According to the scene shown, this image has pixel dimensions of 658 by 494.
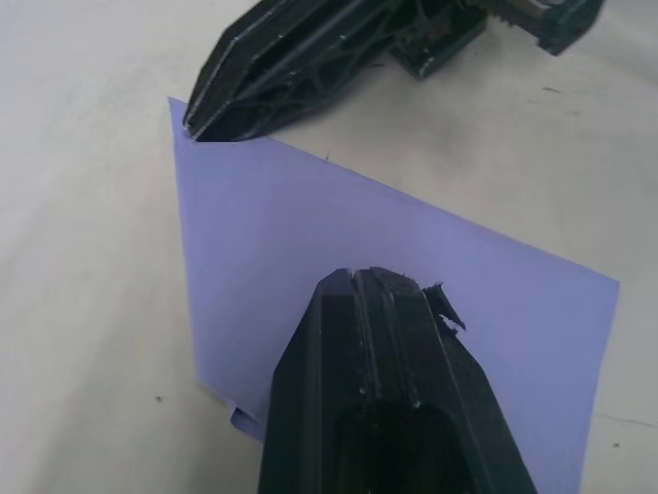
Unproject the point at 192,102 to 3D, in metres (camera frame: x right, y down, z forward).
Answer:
(-0.040, -0.042, 0.117)

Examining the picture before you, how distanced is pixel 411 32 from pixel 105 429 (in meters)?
0.128

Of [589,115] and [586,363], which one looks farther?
[589,115]

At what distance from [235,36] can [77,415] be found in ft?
0.323

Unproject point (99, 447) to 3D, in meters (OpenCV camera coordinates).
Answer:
(-0.049, 0.043, 0.086)

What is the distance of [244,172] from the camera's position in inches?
4.41

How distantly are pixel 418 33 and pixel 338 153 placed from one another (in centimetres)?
4.2

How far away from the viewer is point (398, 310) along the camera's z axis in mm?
69

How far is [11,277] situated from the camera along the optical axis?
0.102 m

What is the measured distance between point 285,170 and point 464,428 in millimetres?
81

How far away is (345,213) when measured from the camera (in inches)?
4.32

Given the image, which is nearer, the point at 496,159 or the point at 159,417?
the point at 159,417

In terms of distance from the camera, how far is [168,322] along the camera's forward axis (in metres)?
0.098

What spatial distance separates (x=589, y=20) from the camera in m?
0.097

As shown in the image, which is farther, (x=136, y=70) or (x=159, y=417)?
(x=136, y=70)

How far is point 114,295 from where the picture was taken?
10.1 cm

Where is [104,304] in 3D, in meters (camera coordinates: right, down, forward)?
(-0.056, 0.014, 0.100)

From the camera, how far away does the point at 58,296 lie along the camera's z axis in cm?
10.0

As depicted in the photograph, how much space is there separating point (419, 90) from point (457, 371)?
0.349 ft

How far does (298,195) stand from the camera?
111 mm

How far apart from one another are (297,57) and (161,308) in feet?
0.236
